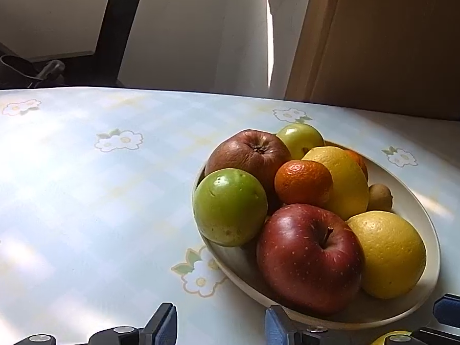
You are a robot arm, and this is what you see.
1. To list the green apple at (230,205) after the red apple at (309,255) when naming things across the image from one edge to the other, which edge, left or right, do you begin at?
Right.
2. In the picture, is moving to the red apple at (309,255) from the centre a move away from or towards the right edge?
Towards.
